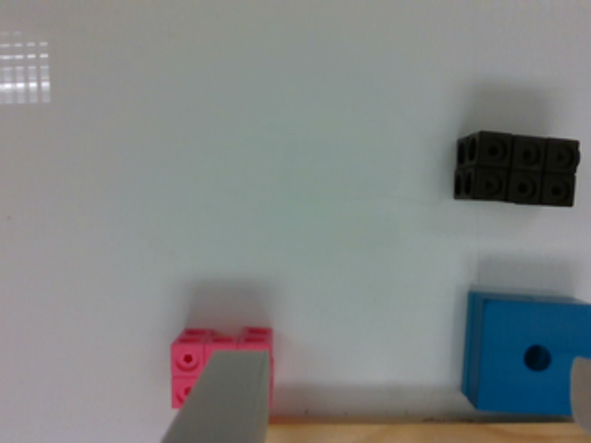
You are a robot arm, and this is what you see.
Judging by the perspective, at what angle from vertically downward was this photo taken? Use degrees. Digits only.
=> 3
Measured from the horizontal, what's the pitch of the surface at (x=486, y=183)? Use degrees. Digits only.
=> 8
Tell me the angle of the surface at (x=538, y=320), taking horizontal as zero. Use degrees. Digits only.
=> 1
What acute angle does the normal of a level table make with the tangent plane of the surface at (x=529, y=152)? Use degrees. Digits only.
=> 90
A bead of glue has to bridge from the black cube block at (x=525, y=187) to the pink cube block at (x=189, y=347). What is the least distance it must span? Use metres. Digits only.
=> 0.194
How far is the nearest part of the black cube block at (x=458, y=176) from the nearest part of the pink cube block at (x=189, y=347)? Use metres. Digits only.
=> 0.175
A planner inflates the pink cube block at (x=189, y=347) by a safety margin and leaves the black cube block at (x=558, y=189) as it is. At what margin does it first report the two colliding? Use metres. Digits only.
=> 0.212
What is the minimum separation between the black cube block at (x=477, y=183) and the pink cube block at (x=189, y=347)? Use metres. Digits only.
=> 0.174
